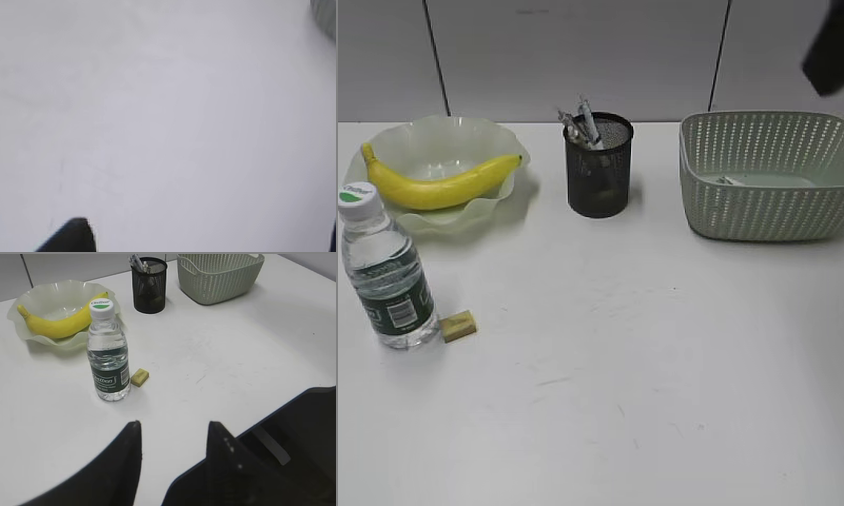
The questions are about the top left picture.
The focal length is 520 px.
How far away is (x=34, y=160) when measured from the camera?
428mm

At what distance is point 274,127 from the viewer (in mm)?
414

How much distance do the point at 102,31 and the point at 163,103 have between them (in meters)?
0.08

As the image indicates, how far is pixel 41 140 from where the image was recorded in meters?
0.43

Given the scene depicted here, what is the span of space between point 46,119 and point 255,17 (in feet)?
0.61

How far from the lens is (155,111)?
0.42 meters

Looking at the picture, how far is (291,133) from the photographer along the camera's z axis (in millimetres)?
412

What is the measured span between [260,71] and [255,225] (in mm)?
123

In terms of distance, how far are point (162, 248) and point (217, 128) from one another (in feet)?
0.34

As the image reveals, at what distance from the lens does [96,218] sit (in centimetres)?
41.9

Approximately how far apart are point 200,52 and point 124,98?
2.81 inches

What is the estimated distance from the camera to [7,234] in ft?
1.39

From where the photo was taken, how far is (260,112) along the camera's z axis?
1.366ft

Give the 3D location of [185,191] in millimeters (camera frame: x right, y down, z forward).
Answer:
(14, 52, 414)

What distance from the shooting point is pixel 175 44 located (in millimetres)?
429

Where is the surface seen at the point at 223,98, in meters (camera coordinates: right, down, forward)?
(0.045, -0.022, 0.420)

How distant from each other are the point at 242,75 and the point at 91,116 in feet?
0.41

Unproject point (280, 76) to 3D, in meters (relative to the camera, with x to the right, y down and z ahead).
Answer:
(0.090, -0.040, 0.418)
